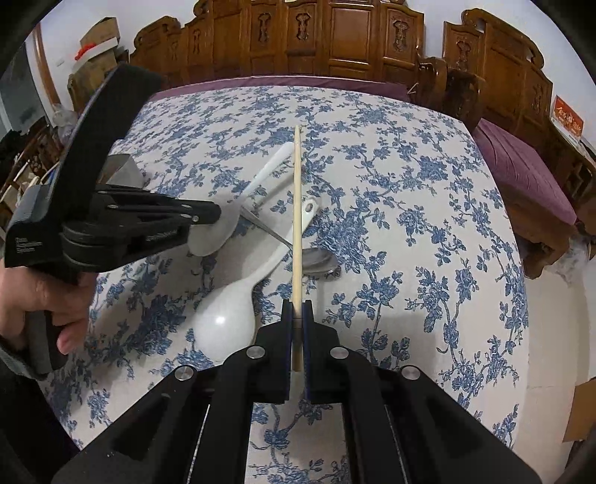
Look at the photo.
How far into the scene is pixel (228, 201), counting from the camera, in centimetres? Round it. 25cm.
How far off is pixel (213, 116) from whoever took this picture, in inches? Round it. 16in.
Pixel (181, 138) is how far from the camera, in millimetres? 361mm.
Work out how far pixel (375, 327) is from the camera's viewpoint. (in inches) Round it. 7in.
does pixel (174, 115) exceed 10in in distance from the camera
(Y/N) Y.
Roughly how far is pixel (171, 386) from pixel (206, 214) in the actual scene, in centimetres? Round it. 15cm.
